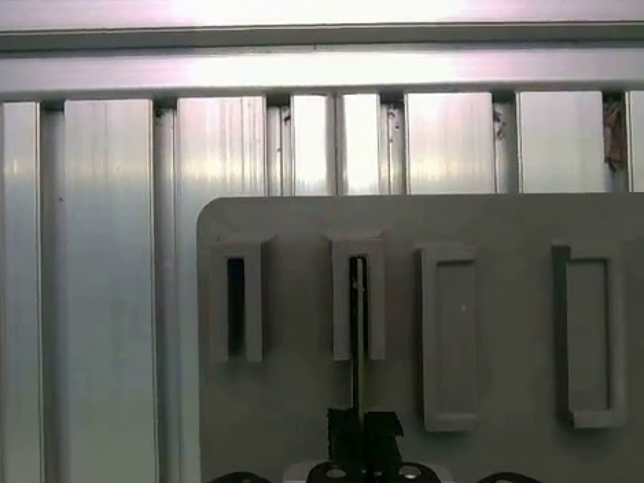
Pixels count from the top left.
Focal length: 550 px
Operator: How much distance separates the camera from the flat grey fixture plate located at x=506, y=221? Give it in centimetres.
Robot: 18.2
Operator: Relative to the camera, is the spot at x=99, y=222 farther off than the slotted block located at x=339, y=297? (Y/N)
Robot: Y.
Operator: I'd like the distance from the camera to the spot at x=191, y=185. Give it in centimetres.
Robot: 18.9
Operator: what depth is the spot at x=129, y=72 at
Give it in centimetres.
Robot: 18.9
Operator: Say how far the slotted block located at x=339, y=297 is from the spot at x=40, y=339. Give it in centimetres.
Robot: 10.8
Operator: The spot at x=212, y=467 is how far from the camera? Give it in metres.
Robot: 0.183
